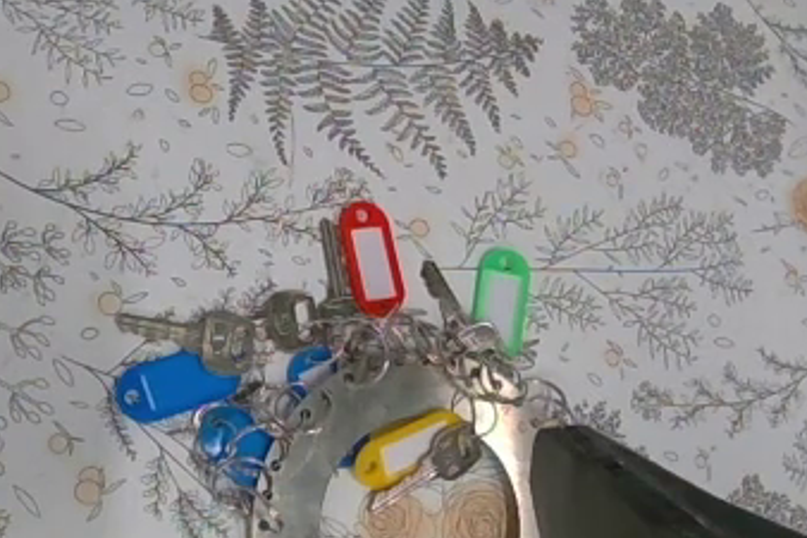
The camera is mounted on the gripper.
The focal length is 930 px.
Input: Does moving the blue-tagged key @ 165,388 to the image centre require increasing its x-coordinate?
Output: yes
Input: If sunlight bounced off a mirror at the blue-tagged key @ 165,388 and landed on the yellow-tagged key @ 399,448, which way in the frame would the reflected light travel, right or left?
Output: right
